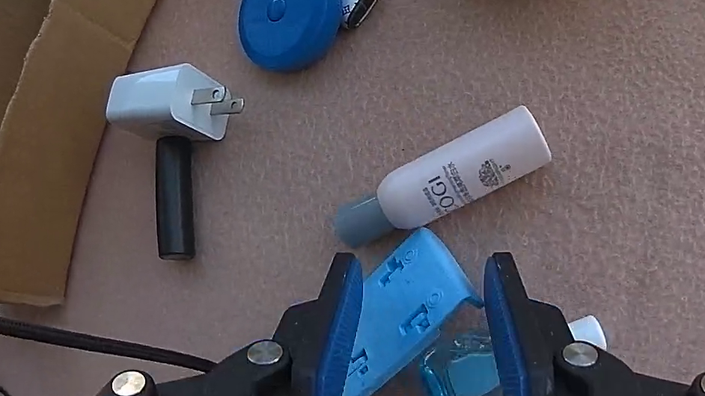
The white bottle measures 0.8 inches across.
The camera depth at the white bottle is 5.5 inches.
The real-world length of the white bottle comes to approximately 2.9 inches.
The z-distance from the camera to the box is 6.7 inches.
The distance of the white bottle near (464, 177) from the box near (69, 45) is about 7.6 inches.
